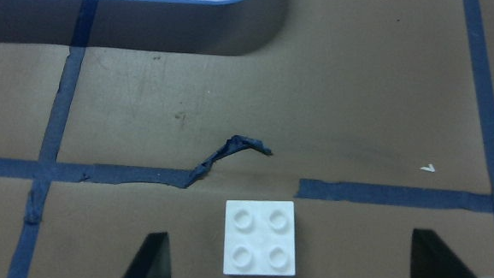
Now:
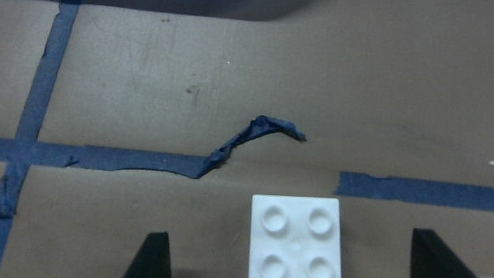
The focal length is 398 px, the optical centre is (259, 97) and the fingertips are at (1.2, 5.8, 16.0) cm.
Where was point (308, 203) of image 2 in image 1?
[270, 205]
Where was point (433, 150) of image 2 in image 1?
[375, 159]
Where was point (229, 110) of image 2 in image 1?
[209, 131]
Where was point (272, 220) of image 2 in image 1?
[241, 219]
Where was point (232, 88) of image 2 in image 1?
[212, 113]
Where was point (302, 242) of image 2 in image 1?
[265, 236]
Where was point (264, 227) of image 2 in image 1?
[235, 225]
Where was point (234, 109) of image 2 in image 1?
[214, 130]
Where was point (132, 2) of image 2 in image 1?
[129, 44]
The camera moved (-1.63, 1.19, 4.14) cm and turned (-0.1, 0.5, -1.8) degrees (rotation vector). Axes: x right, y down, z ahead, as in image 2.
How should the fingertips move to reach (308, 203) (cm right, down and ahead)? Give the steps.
Match in image 1: (270, 205)
Lens distortion: small
Corrected for the turn = (270, 205) rotated by (0.1, -0.5, 1.8) degrees = (263, 204)
Parallax in x = 263 - 308 = -45 px
Pixels from centre = 263 - 259 = 4 px
Depth = (focal length * move right - pixels from centre * move ahead) / parallax = (398 * (-1.63) - 4 * 4.14) / (-45) = (-648.74 - 16.56) / (-45) = -665.3 / (-45) = 14.8 cm
Right of the camera = (x - centre x) * depth / focal length = (308 - 259) * 14.8 / 398 = 1.8 cm
Down from the camera = (y - centre y) * depth / focal length = (203 - 97) * 14.8 / 398 = 3.9 cm
From the fingertips = (right, down, depth) - fingertips = (1.8, 3.9, 14.8) - (1.2, 5.8, 16.0) = (0.6, -1.9, -1.2) cm
Between the fingers? no
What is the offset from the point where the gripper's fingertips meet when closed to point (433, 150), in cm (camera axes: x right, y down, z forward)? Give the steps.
Match in image 1: (375, 159)
Lens distortion: small
Corrected for the turn = (375, 159) rotated by (0.1, -0.5, 1.8) degrees = (369, 162)
Parallax in x = 369 - 433 = -64 px
Pixels from centre = 369 - 259 = 110 px
Depth = (focal length * move right - pixels from centre * move ahead) / parallax = (398 * (-1.63) - 110 * 4.14) / (-64) = (-648.74 - 455.4) / (-64) = -1104.14 / (-64) = 17.3 cm
Right of the camera = (x - centre x) * depth / focal length = (433 - 259) * 17.3 / 398 = 7.6 cm
Down from the camera = (y - centre y) * depth / focal length = (150 - 97) * 17.3 / 398 = 2.3 cm
From the fingertips = (right, down, depth) - fingertips = (7.6, 2.3, 17.3) - (1.2, 5.8, 16.0) = (6.4, -3.5, 1.3) cm
Between the fingers? no
